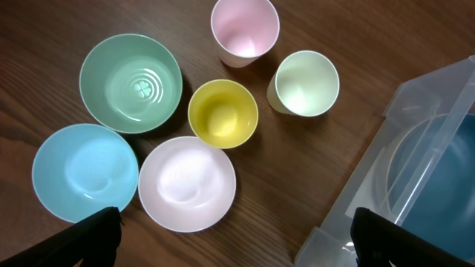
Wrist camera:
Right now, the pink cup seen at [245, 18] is 0.289 metres from the gripper tips.
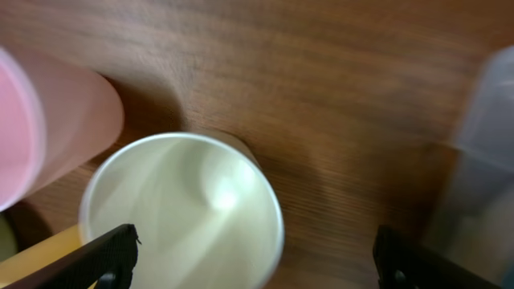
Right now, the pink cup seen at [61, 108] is 0.095 metres from the gripper tips.
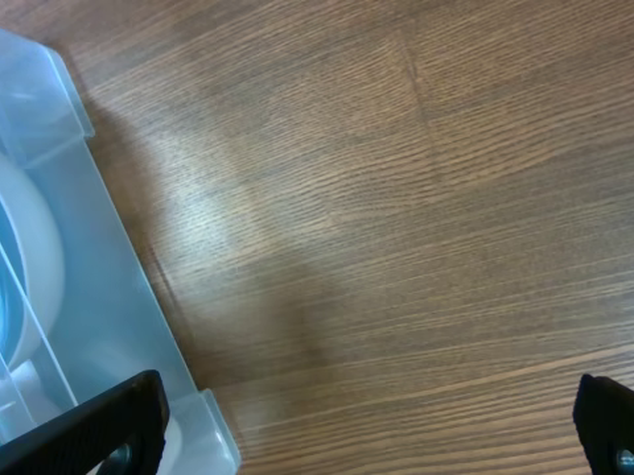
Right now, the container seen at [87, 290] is 0.254 metres from the gripper tips.
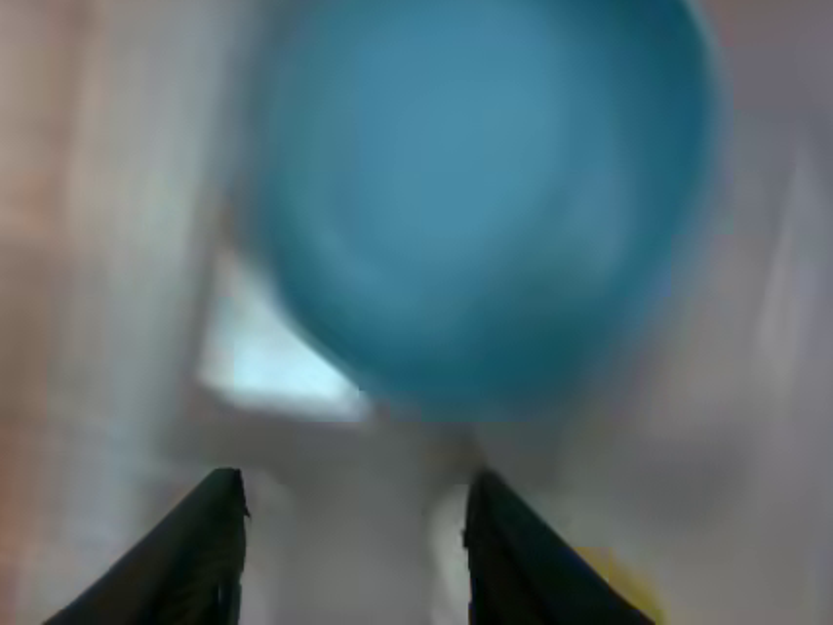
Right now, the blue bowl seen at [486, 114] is 0.239 metres from the gripper tips.
